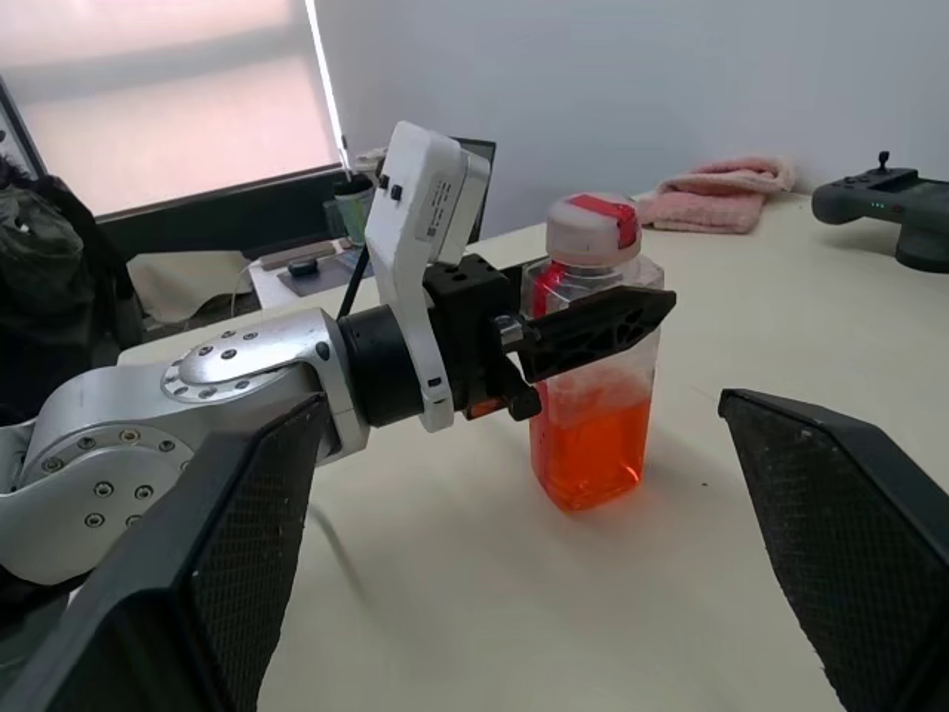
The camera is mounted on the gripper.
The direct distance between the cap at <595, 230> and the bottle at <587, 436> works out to 4.1 inches.
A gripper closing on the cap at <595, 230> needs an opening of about 1.5 inches.
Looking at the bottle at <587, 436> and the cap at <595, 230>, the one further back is the bottle.
